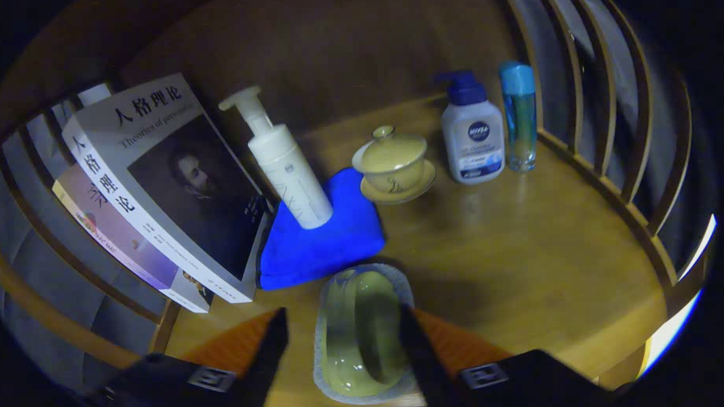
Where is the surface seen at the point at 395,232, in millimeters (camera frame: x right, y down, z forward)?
(33, 33, 254)

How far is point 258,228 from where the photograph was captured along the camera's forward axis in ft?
0.957

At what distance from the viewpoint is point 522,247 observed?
0.188 m

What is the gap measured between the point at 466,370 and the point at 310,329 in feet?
0.539

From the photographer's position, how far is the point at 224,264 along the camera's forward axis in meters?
0.215

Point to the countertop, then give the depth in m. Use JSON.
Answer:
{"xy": [528, 264], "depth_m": 0.173}

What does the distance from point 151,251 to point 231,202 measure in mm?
112

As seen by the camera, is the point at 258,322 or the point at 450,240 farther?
the point at 450,240

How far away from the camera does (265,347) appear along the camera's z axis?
9.5 centimetres

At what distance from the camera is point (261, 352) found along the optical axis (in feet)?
0.292

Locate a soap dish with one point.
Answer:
(360, 335)

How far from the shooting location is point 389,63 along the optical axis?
0.249 m

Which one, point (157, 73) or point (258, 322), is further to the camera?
point (157, 73)

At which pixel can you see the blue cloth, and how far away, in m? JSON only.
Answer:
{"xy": [316, 233], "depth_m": 0.257}

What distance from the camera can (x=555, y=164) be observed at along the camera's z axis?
0.241 meters

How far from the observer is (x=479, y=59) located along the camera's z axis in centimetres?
23.6

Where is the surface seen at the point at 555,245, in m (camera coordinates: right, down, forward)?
(0.169, 0.039, 0.173)

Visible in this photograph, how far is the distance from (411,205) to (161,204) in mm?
245

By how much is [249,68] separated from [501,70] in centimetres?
27.0

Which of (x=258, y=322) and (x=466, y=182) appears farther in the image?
(x=466, y=182)
